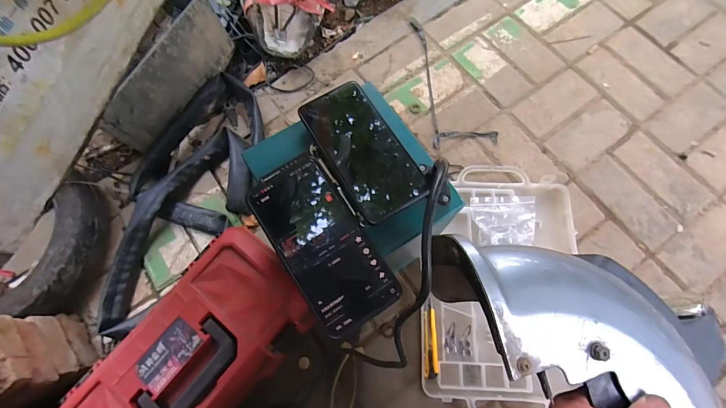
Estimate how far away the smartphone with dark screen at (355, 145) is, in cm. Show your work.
Edge pixels: (334, 89), (404, 208)
Real span across the line of sight ≈ 14.1 cm
Span in the image = √((404 - 334)² + (208 - 89)²) = 138 px
Focal length ≈ 340 px
Depth = focal length · real span / span in the image = 340 · 14.1 / 138 = 34.7 cm
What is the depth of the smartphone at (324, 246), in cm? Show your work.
Edge pixels: (275, 171), (370, 319)
Real span across the line of sight ≈ 16.7 cm
Span in the image = √((370 - 275)² + (319 - 171)²) = 176 px
Depth = focal length · real span / span in the image = 340 · 16.7 / 176 = 32.3 cm
